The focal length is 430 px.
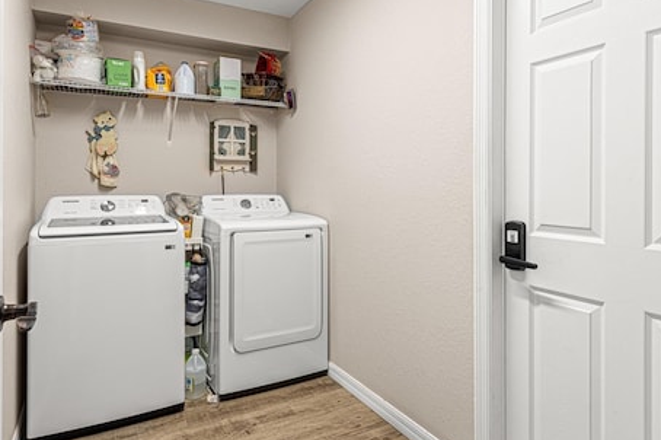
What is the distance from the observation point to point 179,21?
2.74 meters

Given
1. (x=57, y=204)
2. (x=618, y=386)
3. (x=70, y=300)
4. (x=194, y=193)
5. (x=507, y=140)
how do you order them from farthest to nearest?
(x=194, y=193) → (x=57, y=204) → (x=70, y=300) → (x=507, y=140) → (x=618, y=386)

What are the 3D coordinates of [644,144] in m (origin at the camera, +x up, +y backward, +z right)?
(0.23, -1.31, 0.94)

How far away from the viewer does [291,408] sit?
2.42 m

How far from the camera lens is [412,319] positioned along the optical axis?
2.12 meters

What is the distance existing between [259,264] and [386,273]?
2.51 ft

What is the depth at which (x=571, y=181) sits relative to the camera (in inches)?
59.4

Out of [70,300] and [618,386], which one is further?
[70,300]

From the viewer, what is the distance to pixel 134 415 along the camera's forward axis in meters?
2.25

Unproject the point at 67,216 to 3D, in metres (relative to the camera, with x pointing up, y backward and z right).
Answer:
(0.03, -2.48, -1.56)

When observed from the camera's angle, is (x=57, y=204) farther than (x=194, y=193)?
No

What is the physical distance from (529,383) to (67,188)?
9.16 feet

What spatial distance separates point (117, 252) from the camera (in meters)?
2.15

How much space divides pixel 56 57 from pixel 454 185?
7.82 ft

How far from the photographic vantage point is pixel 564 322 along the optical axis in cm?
157

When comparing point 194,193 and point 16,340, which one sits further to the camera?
point 194,193

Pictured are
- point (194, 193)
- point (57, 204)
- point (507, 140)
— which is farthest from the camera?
point (194, 193)

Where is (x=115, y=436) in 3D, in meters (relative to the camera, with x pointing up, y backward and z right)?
(-1.05, -2.15, -1.06)

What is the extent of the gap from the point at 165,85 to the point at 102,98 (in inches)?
17.3

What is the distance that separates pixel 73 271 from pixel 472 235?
1850mm

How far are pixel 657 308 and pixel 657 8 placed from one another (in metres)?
0.88

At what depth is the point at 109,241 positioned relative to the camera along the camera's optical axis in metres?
2.13

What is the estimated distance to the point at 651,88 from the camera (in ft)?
4.21
